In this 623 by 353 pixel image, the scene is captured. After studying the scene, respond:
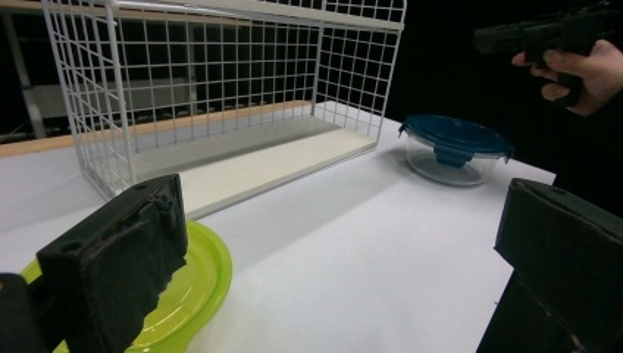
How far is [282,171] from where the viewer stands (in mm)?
405

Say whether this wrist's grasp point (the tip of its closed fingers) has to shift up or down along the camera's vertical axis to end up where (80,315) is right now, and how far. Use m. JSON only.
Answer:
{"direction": "down", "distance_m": 0.018}

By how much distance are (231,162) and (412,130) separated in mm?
256

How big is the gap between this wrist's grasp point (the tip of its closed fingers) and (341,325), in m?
0.153

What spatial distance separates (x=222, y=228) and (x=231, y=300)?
8.9 cm

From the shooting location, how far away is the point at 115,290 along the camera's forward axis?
0.062 m

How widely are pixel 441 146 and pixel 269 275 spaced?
28.8 cm

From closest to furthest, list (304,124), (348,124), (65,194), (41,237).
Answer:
(41,237)
(65,194)
(304,124)
(348,124)

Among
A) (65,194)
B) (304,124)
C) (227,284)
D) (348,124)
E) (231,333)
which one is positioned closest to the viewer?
(227,284)

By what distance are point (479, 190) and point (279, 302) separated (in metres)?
0.351

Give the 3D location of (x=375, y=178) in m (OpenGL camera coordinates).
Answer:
(0.092, -0.004, -0.448)

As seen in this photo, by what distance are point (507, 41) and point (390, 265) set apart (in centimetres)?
29.8

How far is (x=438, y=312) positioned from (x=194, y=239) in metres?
0.192

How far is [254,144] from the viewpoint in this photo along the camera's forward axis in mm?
466

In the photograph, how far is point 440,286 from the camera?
27.4cm

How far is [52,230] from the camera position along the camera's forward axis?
0.279 meters

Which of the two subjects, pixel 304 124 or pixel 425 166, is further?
pixel 304 124

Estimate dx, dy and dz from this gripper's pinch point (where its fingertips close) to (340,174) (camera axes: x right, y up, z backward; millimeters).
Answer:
(32, 9, -335)

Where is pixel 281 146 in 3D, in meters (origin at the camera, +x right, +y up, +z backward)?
(-0.043, 0.044, -0.475)

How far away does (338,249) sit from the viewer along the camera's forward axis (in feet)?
0.991

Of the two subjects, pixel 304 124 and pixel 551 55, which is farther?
pixel 304 124

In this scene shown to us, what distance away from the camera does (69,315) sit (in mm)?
56

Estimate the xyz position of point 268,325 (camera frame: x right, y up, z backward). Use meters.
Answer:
(-0.029, -0.104, -0.220)

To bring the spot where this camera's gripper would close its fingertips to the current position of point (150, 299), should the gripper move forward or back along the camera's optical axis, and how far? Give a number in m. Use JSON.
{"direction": "back", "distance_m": 0.038}

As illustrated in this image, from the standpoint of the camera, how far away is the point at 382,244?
0.316 m

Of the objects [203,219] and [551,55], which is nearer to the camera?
[203,219]

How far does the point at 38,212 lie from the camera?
0.980ft
